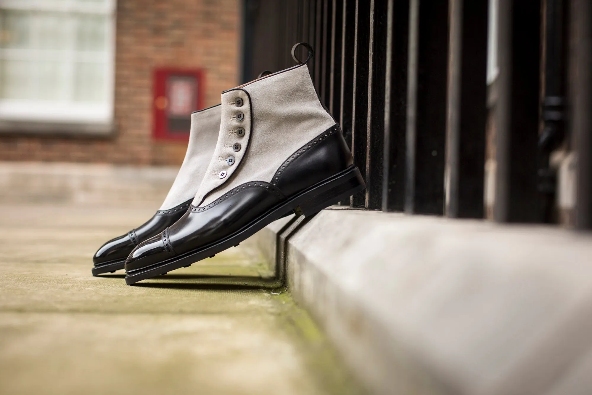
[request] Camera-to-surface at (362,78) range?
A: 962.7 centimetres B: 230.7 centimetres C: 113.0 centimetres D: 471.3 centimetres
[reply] C
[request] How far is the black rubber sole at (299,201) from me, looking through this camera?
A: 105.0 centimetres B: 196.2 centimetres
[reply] A
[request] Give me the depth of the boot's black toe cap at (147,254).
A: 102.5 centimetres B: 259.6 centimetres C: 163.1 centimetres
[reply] A
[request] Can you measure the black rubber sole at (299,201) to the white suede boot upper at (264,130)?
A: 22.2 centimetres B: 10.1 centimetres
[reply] B
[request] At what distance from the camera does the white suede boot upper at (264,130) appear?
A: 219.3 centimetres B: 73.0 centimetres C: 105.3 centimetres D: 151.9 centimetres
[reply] C
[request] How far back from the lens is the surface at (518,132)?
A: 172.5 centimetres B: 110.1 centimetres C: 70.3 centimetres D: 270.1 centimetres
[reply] C
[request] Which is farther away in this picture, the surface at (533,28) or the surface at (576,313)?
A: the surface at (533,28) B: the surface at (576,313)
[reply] A
